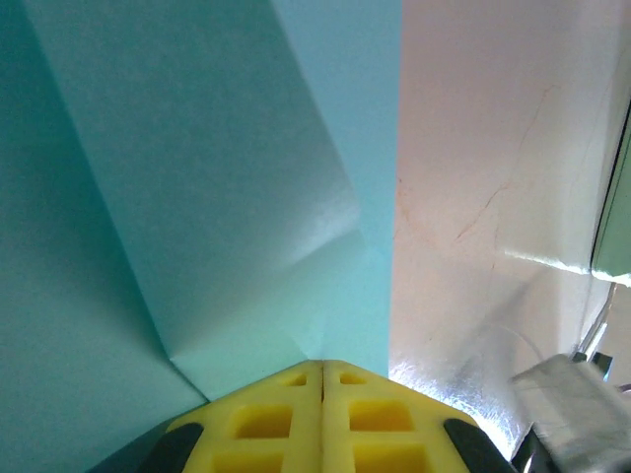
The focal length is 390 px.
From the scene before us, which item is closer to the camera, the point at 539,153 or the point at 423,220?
the point at 423,220

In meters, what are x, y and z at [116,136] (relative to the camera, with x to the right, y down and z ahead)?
(-0.027, -0.013, 0.052)

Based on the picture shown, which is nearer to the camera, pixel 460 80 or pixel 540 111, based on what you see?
pixel 460 80

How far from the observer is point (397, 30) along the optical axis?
0.088 metres

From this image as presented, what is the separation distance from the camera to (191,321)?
2.66 inches

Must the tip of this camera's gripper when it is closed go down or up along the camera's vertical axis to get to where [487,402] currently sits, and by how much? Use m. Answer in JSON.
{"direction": "down", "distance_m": 0.060}

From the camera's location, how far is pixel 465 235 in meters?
0.141

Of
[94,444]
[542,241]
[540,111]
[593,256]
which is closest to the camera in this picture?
[94,444]

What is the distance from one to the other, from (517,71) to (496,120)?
0.070 feet

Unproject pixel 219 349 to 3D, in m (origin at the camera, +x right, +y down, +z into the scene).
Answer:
(-0.018, 0.022, 0.073)

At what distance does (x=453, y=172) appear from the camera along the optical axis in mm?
123

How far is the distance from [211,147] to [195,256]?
1.8 cm

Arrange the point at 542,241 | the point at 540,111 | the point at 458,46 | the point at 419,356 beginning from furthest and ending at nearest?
the point at 542,241, the point at 540,111, the point at 419,356, the point at 458,46

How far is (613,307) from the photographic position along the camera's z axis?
0.598 m

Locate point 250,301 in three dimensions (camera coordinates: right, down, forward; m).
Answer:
(-0.013, 0.013, 0.076)

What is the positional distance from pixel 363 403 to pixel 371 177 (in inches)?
1.99

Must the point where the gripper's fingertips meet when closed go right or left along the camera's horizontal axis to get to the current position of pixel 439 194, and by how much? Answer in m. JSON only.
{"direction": "right", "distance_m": 0.037}

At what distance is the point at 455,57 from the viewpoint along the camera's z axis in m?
0.108

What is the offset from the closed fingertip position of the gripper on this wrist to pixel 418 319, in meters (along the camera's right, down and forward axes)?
(0.033, -0.007, 0.037)

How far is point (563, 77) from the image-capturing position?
0.179 metres

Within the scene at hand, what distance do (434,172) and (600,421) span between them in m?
0.092

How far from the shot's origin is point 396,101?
9.4 cm

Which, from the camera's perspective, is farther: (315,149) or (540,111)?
(540,111)

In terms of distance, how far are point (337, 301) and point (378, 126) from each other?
4.3 centimetres

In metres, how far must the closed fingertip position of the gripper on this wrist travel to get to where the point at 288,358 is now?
0.012

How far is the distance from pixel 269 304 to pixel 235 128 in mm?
36

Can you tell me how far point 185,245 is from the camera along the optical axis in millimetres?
63
